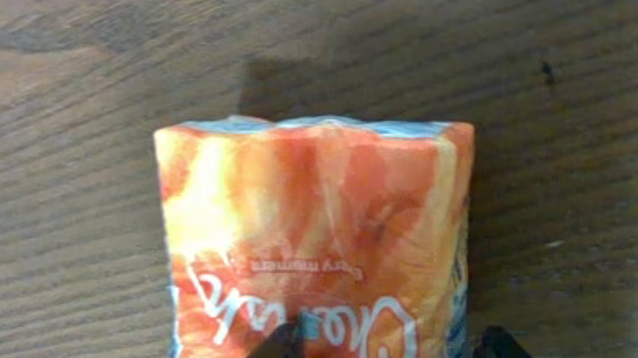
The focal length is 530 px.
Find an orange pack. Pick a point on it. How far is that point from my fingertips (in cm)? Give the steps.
Where the fingertips would meet: at (379, 354), depth ≈ 9.5 cm
Orange pack: at (318, 201), depth ≈ 8.6 cm
Forward = object depth − fingertip depth = 8.6 − 9.5 = -0.9 cm
Right of the fingertips ≈ -1.0 cm
Down from the fingertips ≈ -2.8 cm
Total distance = √(forward² + right² + down²) = √((-0.9)² + (-1.0)² + (-2.8)²) = 3.1 cm
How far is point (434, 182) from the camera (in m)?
0.083
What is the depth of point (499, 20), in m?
0.100
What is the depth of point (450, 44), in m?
0.103
